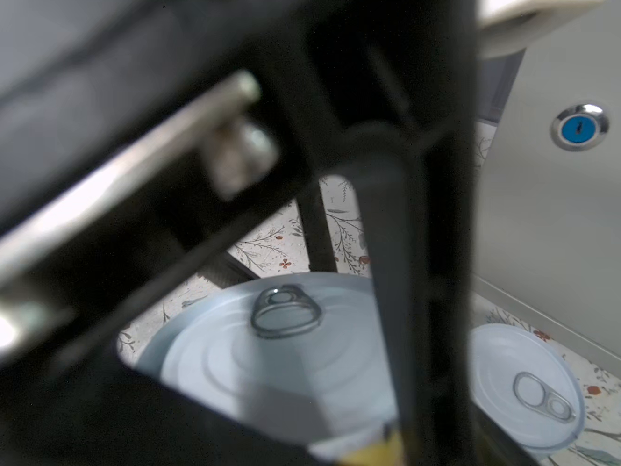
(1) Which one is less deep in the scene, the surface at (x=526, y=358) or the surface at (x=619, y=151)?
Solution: the surface at (x=619, y=151)
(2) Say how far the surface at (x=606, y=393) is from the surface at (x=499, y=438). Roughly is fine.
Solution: 27 cm
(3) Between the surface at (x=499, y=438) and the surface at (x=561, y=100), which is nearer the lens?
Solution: the surface at (x=499, y=438)
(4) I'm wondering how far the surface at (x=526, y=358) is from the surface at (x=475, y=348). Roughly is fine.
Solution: 3 cm
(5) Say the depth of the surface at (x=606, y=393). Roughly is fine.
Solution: 25 cm
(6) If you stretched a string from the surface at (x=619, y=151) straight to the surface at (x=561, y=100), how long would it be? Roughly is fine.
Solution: 4 cm
